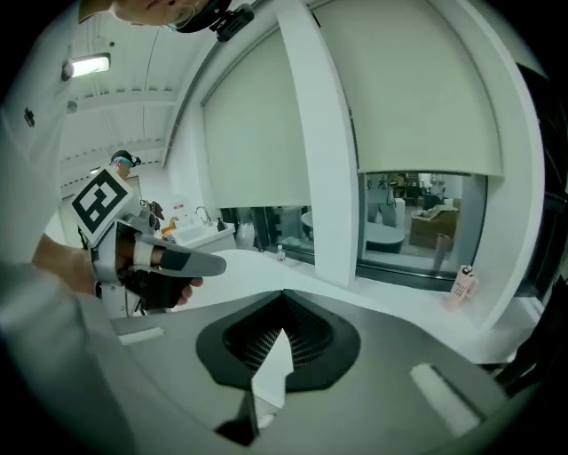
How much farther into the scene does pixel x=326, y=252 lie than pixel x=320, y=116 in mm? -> about 199mm
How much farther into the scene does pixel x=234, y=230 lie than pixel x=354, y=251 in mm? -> about 576mm
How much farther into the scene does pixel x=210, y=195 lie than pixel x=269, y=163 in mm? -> about 732mm
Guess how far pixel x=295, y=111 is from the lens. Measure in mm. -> about 691mm
